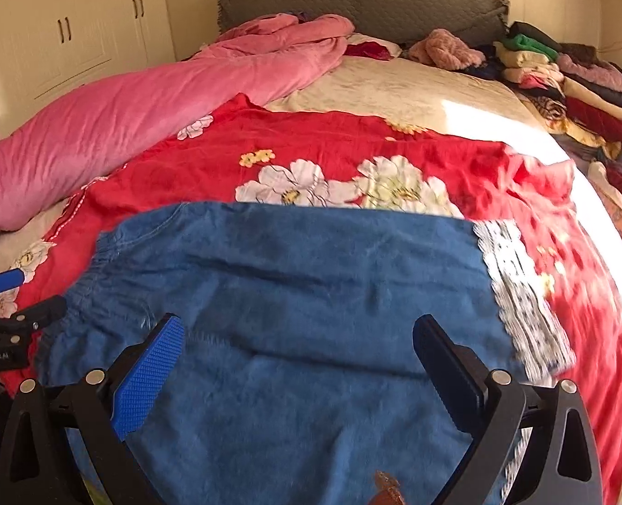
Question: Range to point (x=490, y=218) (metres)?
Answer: 0.322 m

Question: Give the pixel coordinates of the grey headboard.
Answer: (x=347, y=2)

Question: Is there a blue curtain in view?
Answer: no

